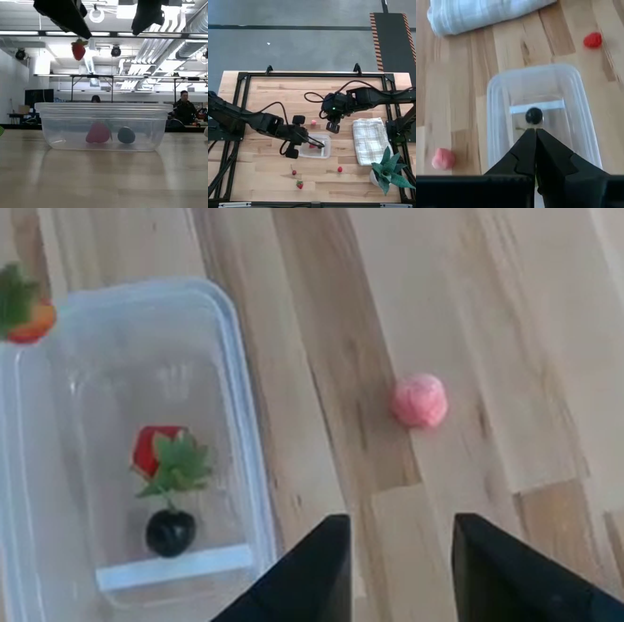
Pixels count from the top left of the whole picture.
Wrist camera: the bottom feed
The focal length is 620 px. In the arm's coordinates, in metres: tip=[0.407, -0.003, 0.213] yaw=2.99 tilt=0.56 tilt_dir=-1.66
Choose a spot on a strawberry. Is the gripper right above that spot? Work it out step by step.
Strawberry: at (167, 453)
Going straight down, the gripper lands at: (386, 552)
Gap right in the image ≈ -0.108 m
Gap up in the image ≈ 0.046 m
Image right, in the arm's axes = (cos(yaw), sin(yaw)) = (cos(2.99), sin(2.99)) = (-0.989, 0.151)
Image up, in the arm's axes = (-sin(yaw), cos(yaw)) = (-0.151, -0.989)
Move = gap right × image right + gap up × image up = -0.108 × (-0.989, 0.151) + 0.046 × (-0.151, -0.989) = (0.100, -0.062) m
Goal = tip + move = (0.407, -0.003) + (0.100, -0.062) = (0.507, -0.065) m
Distance to move = √(0.100² + (-0.062)²) = 0.118 m
Lined up (within 0.02 m)? 0.118 ≥ 0.02, so no
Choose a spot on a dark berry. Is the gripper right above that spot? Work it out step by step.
Dark berry: at (172, 532)
Going straight down, the gripper lands at: (386, 552)
Gap right in the image ≈ -0.108 m
Gap up in the image ≈ 0.009 m
Image right, in the arm's axes = (cos(yaw), sin(yaw)) = (cos(2.99), sin(2.99)) = (-0.989, 0.151)
Image up, in the arm's axes = (-sin(yaw), cos(yaw)) = (-0.151, -0.989)
Move = gap right × image right + gap up × image up = -0.108 × (-0.989, 0.151) + 0.009 × (-0.151, -0.989) = (0.105, -0.025) m
Goal = tip + move = (0.407, -0.003) + (0.105, -0.025) = (0.512, -0.028) m
Distance to move = √(0.105² + (-0.025)²) = 0.108 m
Lined up (within 0.02 m)? 0.108 ≥ 0.02, so no
